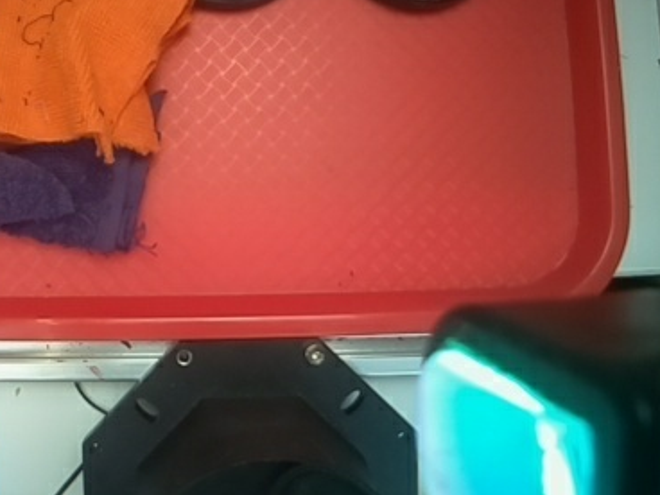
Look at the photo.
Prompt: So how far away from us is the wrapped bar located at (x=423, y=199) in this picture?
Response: I can't answer that: there isn't a wrapped bar in the photo.

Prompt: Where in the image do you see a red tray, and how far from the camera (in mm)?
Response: (x=415, y=217), 294mm

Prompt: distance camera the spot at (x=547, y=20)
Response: 306mm

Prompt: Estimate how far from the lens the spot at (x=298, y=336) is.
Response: 272mm

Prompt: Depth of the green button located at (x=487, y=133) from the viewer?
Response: There isn't a green button in this view.

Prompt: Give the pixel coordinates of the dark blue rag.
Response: (x=42, y=194)

